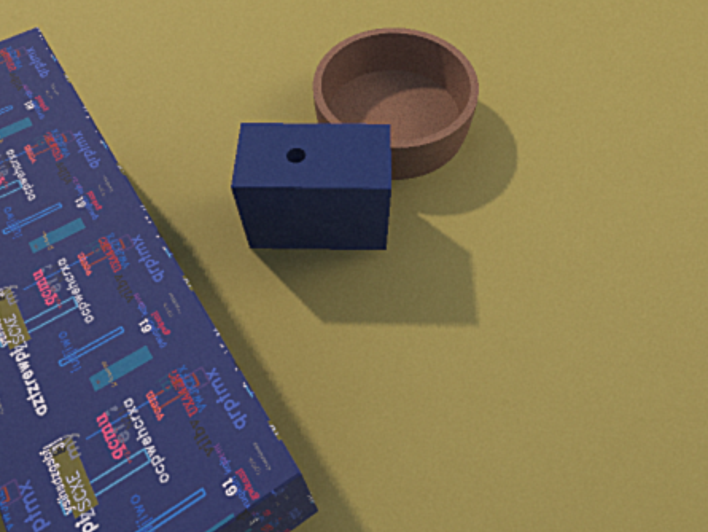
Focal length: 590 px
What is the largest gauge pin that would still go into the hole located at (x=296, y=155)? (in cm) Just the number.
0.9

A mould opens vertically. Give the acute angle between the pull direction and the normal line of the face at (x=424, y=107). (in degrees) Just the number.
0

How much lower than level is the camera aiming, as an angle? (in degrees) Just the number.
61

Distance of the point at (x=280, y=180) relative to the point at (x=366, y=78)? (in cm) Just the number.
12.7

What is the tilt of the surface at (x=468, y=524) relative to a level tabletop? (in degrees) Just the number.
0

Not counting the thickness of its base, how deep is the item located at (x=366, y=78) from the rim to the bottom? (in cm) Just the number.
2.6

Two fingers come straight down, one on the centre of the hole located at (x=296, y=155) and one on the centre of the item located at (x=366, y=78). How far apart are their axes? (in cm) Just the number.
8.2

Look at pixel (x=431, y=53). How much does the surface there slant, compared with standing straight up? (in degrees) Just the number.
1

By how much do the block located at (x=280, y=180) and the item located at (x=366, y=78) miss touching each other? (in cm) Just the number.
0.5

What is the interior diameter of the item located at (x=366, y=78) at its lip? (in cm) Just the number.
7.9

